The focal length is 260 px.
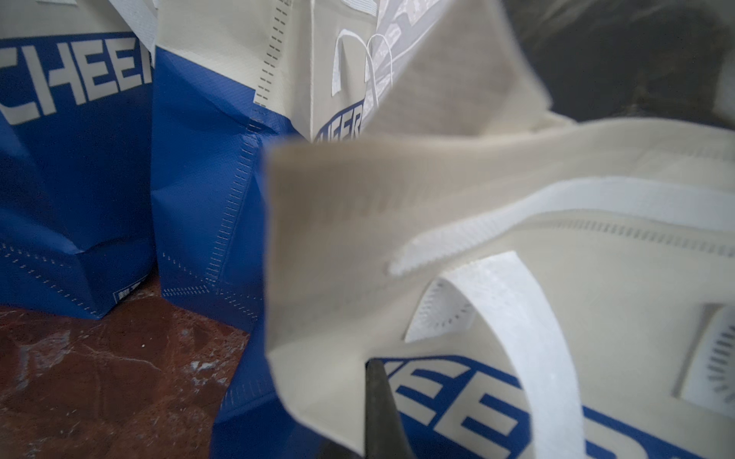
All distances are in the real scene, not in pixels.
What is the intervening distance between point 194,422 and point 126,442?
0.119 feet

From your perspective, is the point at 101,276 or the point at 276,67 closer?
the point at 276,67

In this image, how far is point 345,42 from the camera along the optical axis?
0.171m

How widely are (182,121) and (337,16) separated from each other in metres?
0.108

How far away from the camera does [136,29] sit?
0.159 m

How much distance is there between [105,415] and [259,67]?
0.232 metres

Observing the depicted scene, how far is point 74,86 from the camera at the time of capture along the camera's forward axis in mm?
145

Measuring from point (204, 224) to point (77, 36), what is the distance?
0.118 meters

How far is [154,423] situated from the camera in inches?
6.84

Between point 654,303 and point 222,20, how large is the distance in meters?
0.202

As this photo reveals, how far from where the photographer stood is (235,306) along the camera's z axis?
8.70 inches

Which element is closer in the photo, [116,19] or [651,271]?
[651,271]

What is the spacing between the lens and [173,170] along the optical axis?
0.543ft

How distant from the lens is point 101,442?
0.160 m

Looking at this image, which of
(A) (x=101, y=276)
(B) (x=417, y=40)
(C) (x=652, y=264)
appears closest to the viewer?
(C) (x=652, y=264)

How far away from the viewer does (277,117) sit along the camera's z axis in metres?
0.160

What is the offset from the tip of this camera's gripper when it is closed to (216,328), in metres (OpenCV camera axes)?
(-0.135, 0.034, 0.136)

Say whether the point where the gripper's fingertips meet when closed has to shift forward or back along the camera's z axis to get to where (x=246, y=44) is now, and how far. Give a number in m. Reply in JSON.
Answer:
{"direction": "forward", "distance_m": 0.045}

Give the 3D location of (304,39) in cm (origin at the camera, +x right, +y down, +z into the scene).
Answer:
(-3.3, -9.5, 13.8)

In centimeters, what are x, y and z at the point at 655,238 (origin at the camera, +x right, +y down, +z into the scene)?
(7.7, 0.2, 6.8)

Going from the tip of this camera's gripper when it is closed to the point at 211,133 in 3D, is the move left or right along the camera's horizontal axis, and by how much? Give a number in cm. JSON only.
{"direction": "left", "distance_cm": 9.5}

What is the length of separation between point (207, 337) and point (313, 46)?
0.746ft

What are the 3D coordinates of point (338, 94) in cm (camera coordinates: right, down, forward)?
(-1.9, -8.6, 17.7)

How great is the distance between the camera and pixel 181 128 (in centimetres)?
15.2

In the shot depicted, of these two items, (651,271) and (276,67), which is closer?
(651,271)

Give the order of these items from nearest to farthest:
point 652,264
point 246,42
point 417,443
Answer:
point 652,264 < point 417,443 < point 246,42

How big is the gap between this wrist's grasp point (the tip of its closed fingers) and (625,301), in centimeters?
8.3
